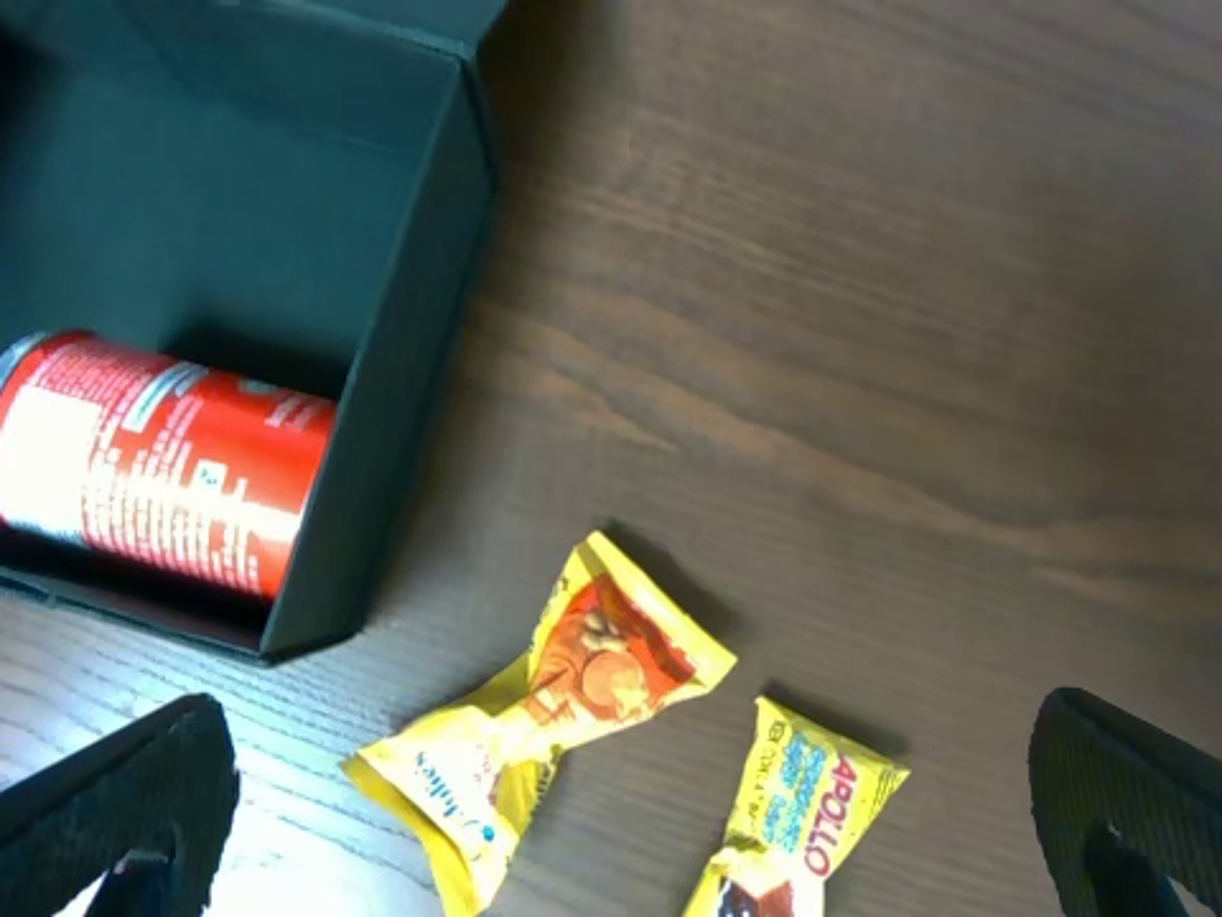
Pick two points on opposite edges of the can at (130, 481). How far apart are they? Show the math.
True span ~ 6.1 cm
Edges: (110, 555), (167, 356)
Apparent span = sqrt((167 - 110)**2 + (555 - 356)**2) = 207 px
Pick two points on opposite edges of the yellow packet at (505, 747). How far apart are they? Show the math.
True span ~ 10.8 cm
Edges: (418, 832), (663, 595)
Apparent span = sqrt((663 - 418)**2 + (832 - 595)**2) = 341 px
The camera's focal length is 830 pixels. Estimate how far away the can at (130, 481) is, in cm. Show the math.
Depth = focal length * true span / apparent span = 830 * 6.1 / 207 = 24.5 cm
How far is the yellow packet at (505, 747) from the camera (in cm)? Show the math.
Depth = focal length * true span / apparent span = 830 * 10.8 / 341 = 26.3 cm
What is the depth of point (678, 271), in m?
0.319
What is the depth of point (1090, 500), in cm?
31.2
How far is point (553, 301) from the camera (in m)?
0.315
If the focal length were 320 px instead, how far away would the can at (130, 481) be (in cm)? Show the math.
Depth = focal length * true span / apparent span = 320 * 6.1 / 207 = 9.4 cm
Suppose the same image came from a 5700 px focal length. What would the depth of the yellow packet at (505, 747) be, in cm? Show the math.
Depth = focal length * true span / apparent span = 5700 * 10.8 / 341 = 180.5 cm
